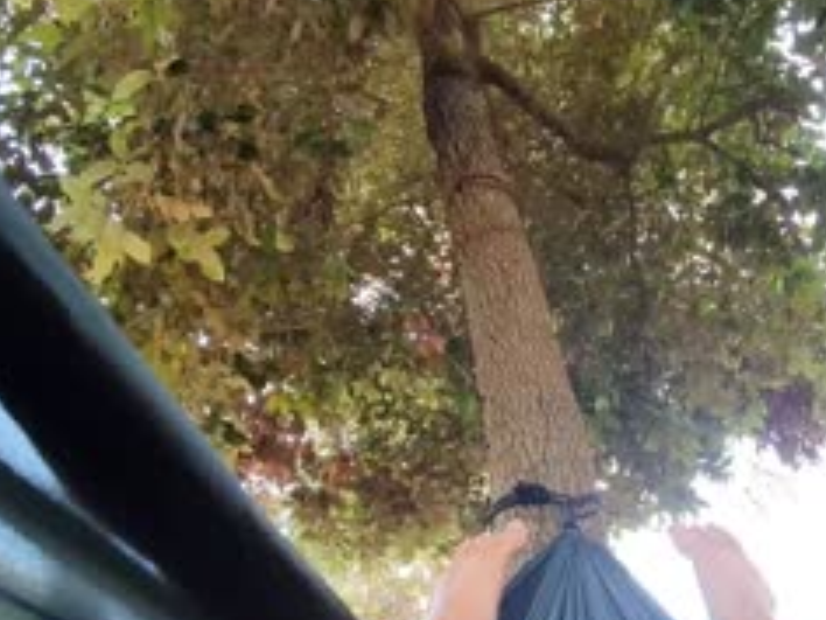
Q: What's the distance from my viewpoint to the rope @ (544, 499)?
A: approx. 446.4 cm
